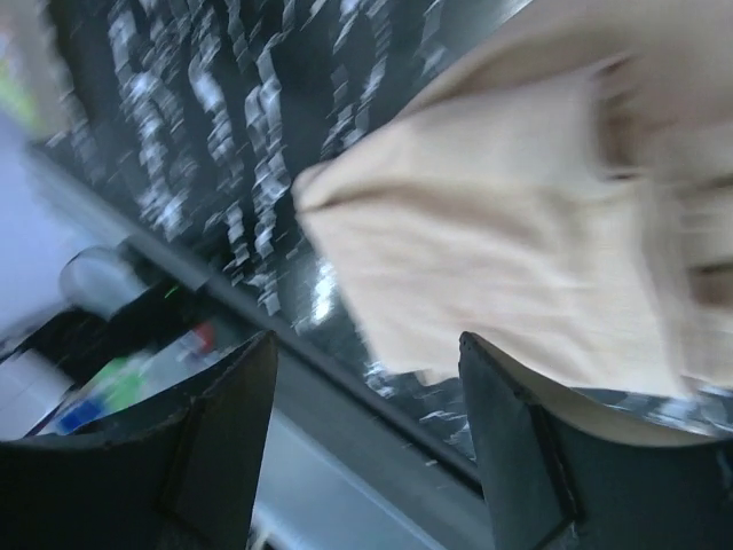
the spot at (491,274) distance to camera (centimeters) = 21.6
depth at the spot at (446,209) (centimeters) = 21.4
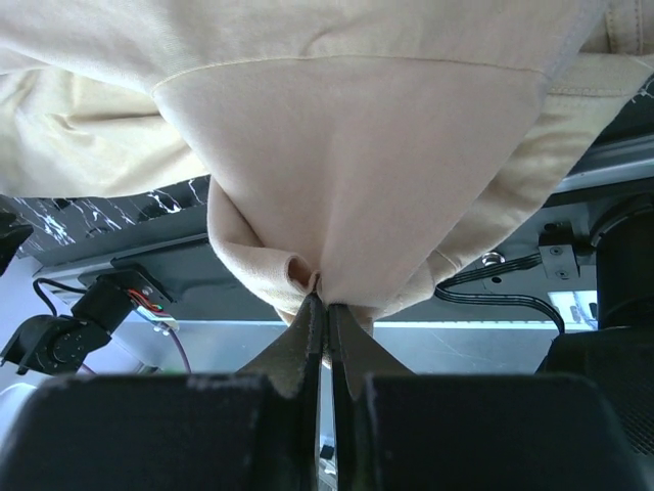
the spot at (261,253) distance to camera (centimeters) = 16.4
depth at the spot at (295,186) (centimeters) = 18.9
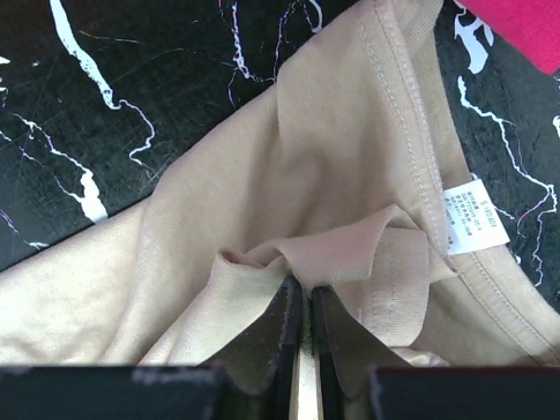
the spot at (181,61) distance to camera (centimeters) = 18.8
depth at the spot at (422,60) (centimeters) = 17.3
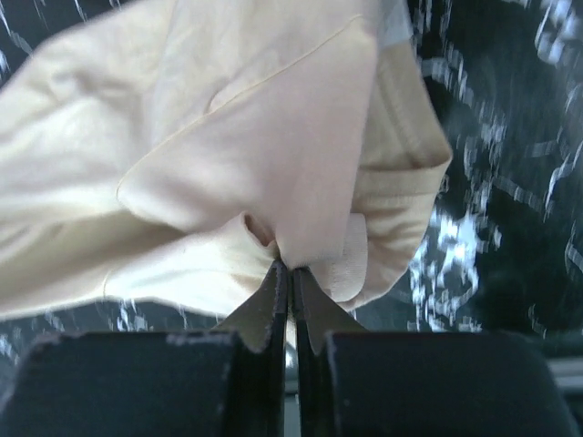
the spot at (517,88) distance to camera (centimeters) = 20.6
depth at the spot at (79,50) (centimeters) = 25.8
